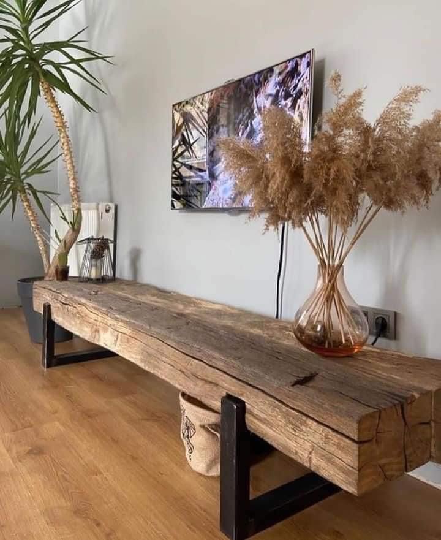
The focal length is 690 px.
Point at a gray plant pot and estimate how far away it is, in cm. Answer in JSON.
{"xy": [35, 315], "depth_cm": 372.5}
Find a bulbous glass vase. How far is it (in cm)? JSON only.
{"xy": [331, 317], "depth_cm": 222.6}
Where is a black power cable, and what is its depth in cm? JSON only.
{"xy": [279, 271], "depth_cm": 279.3}
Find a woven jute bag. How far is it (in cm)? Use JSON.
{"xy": [200, 436], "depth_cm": 238.2}
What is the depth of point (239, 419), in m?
2.11
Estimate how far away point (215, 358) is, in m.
2.22
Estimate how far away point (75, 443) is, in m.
2.56
